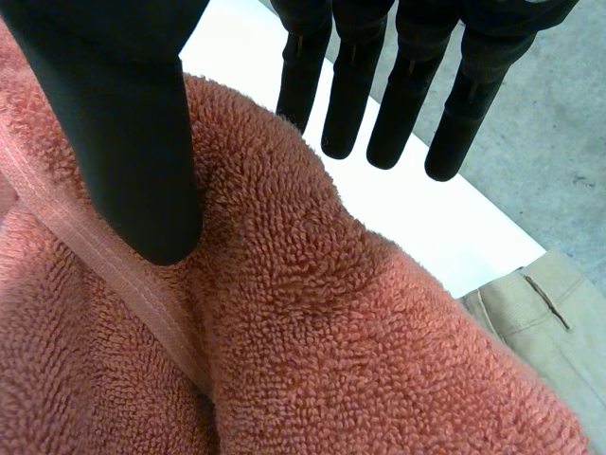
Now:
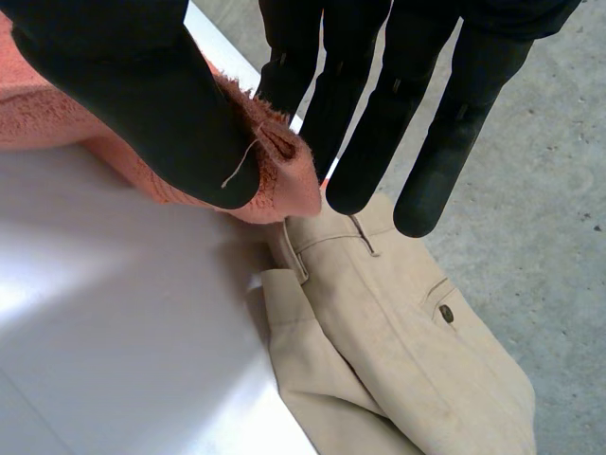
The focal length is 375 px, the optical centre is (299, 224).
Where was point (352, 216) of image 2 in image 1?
[537, 288]
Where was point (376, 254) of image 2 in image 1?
[571, 329]
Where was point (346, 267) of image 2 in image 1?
[554, 354]
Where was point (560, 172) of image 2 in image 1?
out of view
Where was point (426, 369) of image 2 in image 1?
out of view
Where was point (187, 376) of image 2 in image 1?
out of view
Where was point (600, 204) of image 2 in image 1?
out of view
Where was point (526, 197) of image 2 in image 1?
out of view
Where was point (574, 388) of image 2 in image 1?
out of view
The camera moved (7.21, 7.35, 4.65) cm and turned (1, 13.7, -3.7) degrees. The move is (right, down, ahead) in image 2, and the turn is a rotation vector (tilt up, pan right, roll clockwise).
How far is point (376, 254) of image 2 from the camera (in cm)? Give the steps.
In image 1: (571, 329)
Lens distortion: small
Without the rotation = (571, 329) rotated by (-1, -13.7, 3.7) degrees = (447, 335)
Parallax in y = 335 - 254 = 81 px
Pixels from centre = 335 - 224 = 111 px
Depth = (focal length * move down - pixels from centre * move ahead) / parallax = (375 * 7.35 - 111 * 4.65) / 81 = (2756.25 - 516.15) / 81 = 2240.1 / 81 = 27.7 cm
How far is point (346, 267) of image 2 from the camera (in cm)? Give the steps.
In image 1: (554, 354)
Lens distortion: small
Without the rotation = (554, 354) rotated by (-1, -13.7, 3.7) degrees = (433, 358)
Parallax in y = 358 - 267 = 91 px
Pixels from centre = 358 - 224 = 134 px
Depth = (focal length * move down - pixels from centre * move ahead) / parallax = (375 * 7.35 - 134 * 4.65) / 91 = (2756.25 - 623.1) / 91 = 2133.15 / 91 = 23.4 cm
